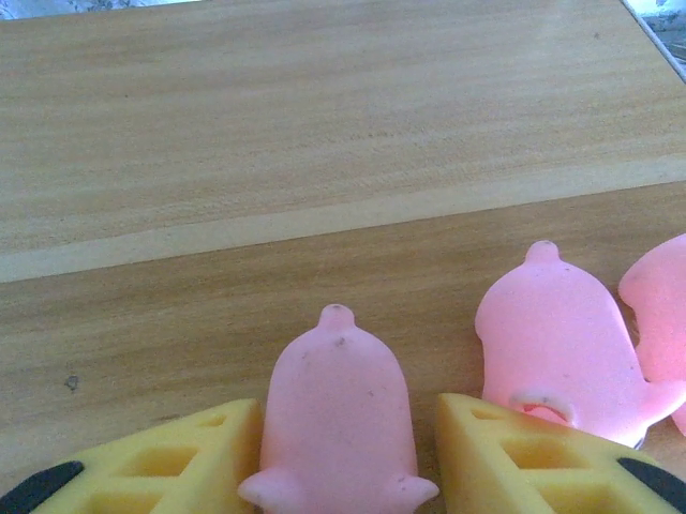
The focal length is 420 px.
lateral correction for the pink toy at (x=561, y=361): right
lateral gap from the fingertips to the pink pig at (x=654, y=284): 7 centimeters to the right
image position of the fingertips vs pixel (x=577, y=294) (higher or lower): lower
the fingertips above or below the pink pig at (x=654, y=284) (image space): below
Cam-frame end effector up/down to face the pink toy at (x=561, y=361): up
